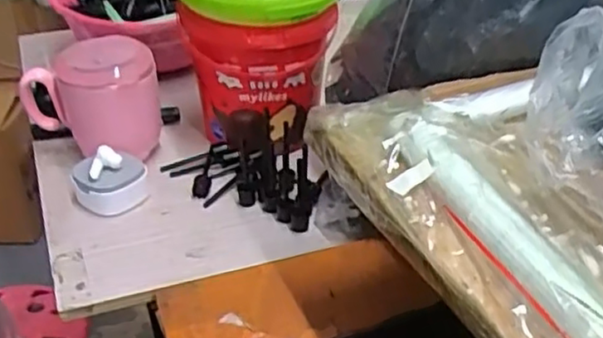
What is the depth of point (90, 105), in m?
0.531
